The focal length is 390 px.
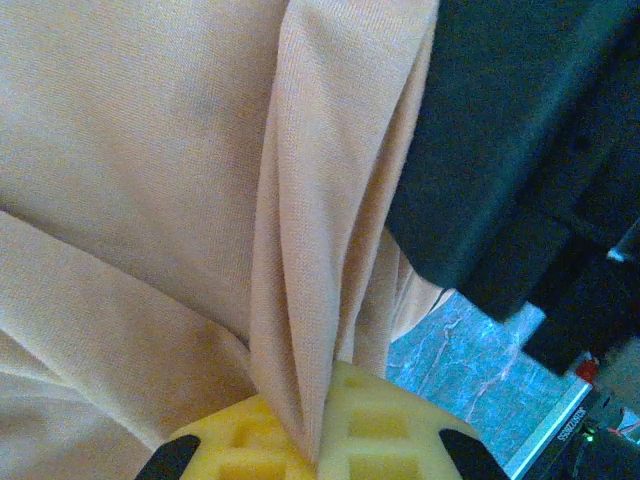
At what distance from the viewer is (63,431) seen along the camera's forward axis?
0.378 feet

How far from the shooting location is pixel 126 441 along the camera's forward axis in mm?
121

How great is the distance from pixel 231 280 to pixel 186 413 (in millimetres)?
37

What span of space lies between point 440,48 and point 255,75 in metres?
0.048

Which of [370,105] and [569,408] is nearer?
[370,105]

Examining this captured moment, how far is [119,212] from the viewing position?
10.5 cm

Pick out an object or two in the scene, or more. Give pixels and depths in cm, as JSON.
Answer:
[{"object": "shirt", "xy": [150, 199], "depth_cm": 10.4}]

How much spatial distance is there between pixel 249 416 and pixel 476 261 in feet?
0.163

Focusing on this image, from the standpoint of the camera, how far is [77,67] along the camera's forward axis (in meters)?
0.092

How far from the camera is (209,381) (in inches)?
4.21

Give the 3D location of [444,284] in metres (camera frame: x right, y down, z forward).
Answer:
(0.024, 0.008, 0.072)

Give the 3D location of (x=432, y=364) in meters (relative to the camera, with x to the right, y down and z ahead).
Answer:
(0.065, 0.069, 0.218)

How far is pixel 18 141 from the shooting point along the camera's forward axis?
0.095m

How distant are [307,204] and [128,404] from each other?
0.226 feet

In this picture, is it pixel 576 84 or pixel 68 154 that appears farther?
pixel 68 154

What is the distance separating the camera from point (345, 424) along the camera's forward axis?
65mm

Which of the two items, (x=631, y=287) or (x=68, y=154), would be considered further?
(x=68, y=154)

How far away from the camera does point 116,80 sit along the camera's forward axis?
0.305 ft
